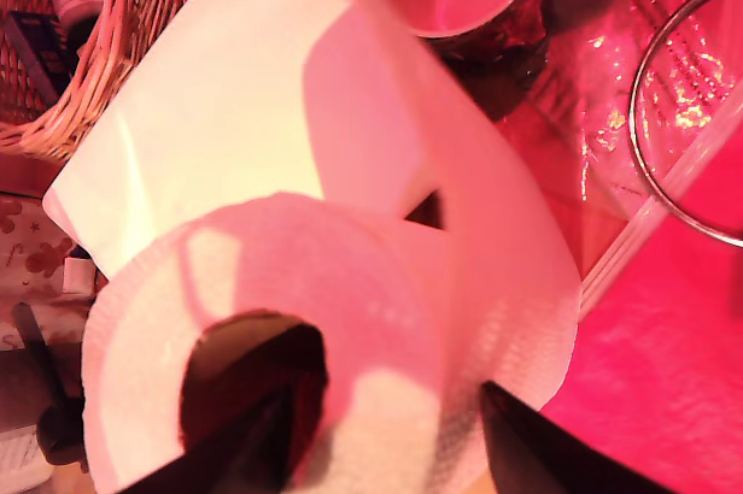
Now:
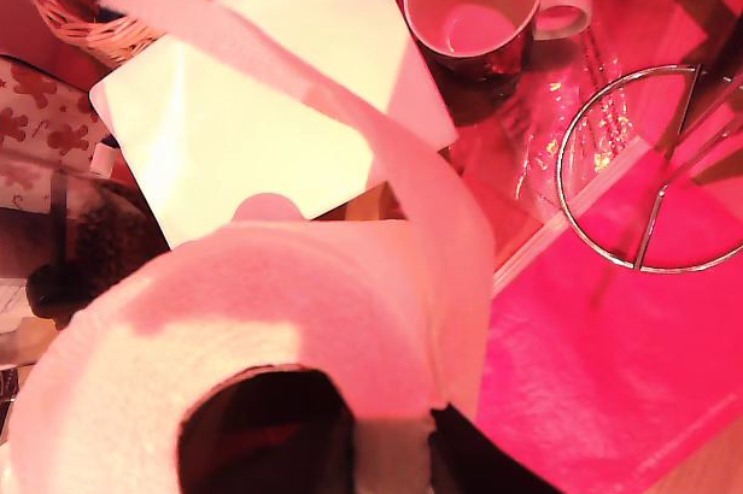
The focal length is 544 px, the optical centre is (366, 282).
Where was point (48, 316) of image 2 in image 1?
[65, 462]
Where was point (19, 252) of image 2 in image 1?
[24, 396]
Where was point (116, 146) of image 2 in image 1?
[87, 256]
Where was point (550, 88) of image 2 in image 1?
[592, 45]
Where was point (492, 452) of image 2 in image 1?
on the gripper
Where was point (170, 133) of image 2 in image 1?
[140, 226]
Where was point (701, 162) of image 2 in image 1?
out of view
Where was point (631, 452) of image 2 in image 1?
out of view
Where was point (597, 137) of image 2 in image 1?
[674, 91]
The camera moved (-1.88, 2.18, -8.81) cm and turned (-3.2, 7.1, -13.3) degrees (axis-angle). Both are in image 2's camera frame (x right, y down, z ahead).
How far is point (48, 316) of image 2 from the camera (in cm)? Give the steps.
Match in image 1: (65, 462)
Lens distortion: small
With the camera's turn undone = (65, 462) rotated by (3.2, -7.1, 13.3) degrees = (-58, 356)
Disparity in x = -58 − 48 = -106 px
Pixels from centre = -58 − 366 = -424 px
Depth = (focal length × move right − pixels from centre × move ahead) / disparity = (544 × (-1.88) − (-424) × (-8.81)) / (-106) = (-1022.72 − 3735.44) / (-106) = -4758.16 / (-106) = 44.9 cm
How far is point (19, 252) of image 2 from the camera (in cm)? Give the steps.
Match in image 1: (24, 396)
Lens distortion: small
With the camera's turn undone = (24, 396) rotated by (3.2, -7.1, 13.3) degrees = (-91, 277)
Disparity in x = -91 − 19 = -110 px
Pixels from centre = -91 − 366 = -457 px
Depth = (focal length × move right − pixels from centre × move ahead) / disparity = (544 × (-1.88) − (-457) × (-8.81)) / (-110) = (-1022.72 − 4026.17) / (-110) = -5048.89 / (-110) = 45.9 cm
